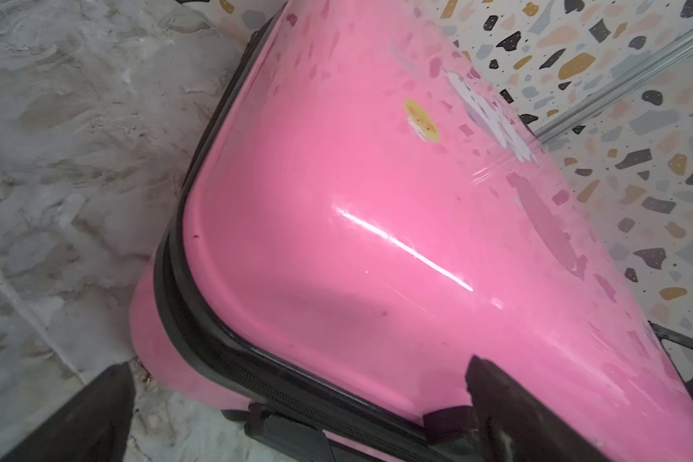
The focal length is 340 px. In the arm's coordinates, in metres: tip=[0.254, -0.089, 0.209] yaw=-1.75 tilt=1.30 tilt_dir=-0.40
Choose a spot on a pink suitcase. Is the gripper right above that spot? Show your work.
Pink suitcase: pixel (348, 212)
Spot straight below the gripper: (104, 457)
Error right in the image ≈ 0.004 m
Error up in the image ≈ 0.045 m
Image right, in the arm's axes = (cos(yaw), sin(yaw)) = (cos(-1.75), sin(-1.75)) = (-0.178, -0.984)
Image up, in the arm's axes = (-sin(yaw), cos(yaw)) = (0.984, -0.178)
Move = error right · image right + error up · image up = 0.004 · (-0.178, -0.984) + 0.045 · (0.984, -0.178) = (0.044, -0.012) m
Goal = tip + move = (0.254, -0.089) + (0.044, -0.012) = (0.298, -0.101) m
Distance to move = √(0.044² + (-0.012)²) = 0.046 m
Lined up (within 0.02 m)? 0.046 ≥ 0.02, so no
